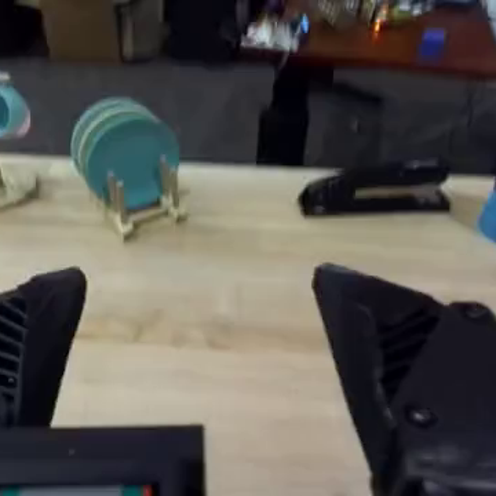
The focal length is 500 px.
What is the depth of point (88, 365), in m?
0.453
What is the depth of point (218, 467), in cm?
38.4
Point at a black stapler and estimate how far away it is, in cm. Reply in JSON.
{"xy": [387, 188], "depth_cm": 60.4}
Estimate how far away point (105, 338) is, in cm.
47.6
